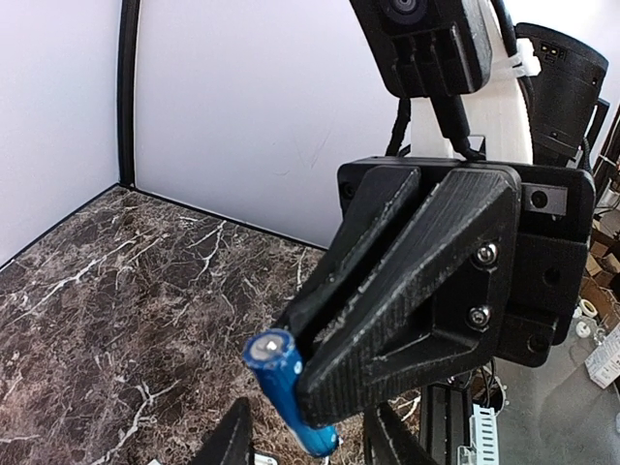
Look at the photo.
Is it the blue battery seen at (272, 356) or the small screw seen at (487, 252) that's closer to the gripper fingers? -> the blue battery
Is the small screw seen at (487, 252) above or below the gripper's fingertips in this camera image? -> above
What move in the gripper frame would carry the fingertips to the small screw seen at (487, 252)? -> 5.0 cm to the right; 4.8 cm up; 1.2 cm forward
